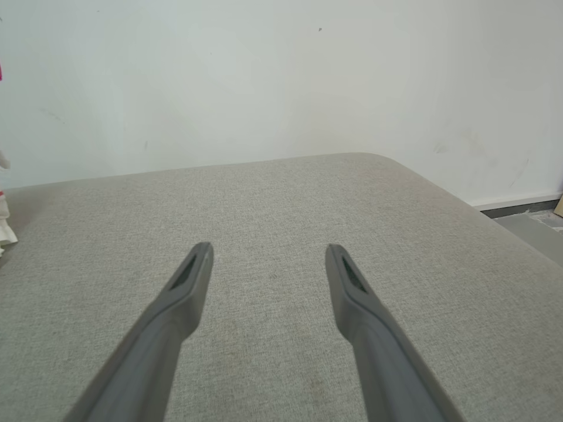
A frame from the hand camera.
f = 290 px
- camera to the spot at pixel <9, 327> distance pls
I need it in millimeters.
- About 184 mm
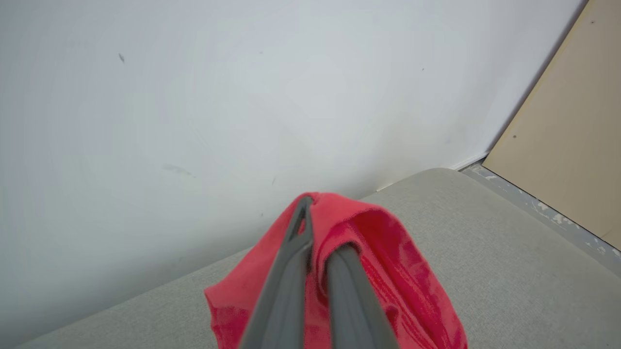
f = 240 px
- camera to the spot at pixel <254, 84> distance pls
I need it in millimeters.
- About 336 mm
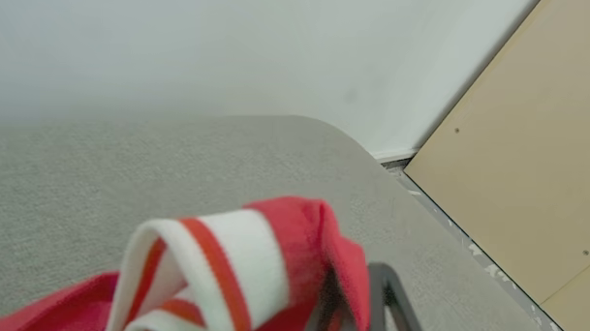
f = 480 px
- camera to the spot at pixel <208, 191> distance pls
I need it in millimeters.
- About 403 mm
